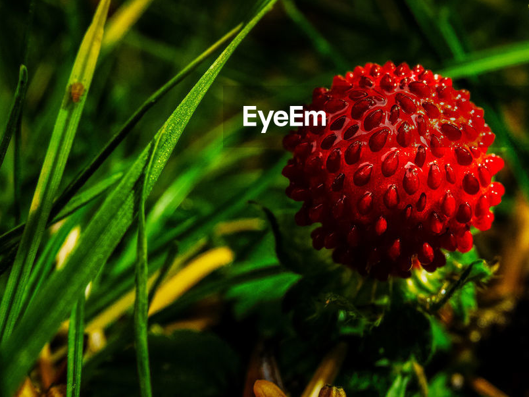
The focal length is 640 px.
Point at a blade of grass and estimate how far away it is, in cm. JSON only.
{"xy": [52, 171], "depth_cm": 3.8}
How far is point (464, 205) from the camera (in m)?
0.04
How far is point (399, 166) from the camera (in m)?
0.04
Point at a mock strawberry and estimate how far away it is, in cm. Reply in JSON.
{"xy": [393, 169], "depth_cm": 3.5}
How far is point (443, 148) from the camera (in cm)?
3.6
